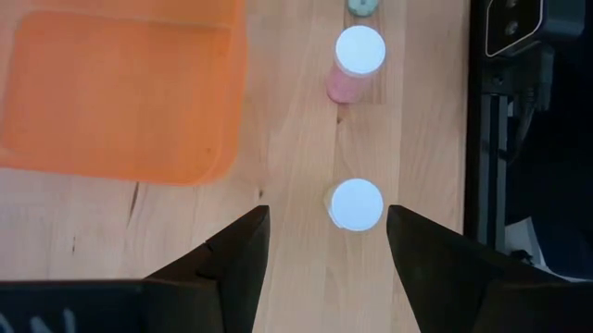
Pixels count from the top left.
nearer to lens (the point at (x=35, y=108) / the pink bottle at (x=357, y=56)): The pink bottle at (x=357, y=56).
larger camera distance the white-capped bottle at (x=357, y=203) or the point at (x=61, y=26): The point at (x=61, y=26).
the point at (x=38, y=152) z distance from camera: 8 in.
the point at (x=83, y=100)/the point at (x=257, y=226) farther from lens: The point at (x=83, y=100).
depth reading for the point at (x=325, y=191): 8 in.
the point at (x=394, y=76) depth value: 9 in.
